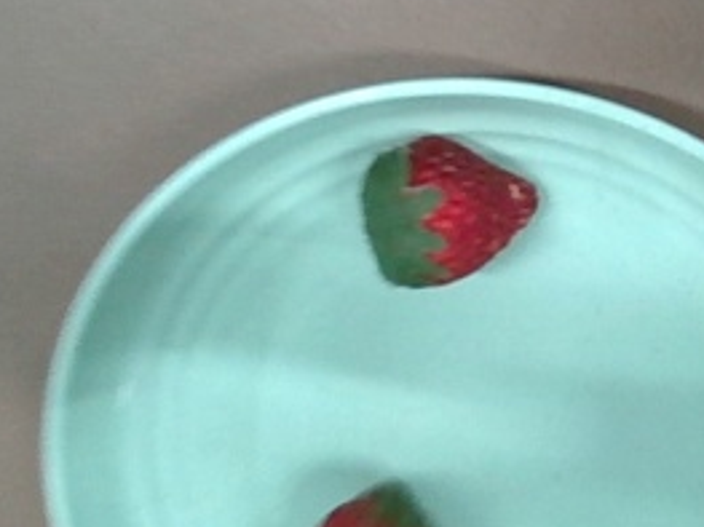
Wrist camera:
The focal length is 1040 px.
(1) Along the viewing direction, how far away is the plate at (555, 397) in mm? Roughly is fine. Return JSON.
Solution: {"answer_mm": 241}
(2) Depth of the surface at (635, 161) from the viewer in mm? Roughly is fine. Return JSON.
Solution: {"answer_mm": 211}
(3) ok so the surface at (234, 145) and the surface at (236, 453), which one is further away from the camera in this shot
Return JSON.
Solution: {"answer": "surface at (236, 453)"}
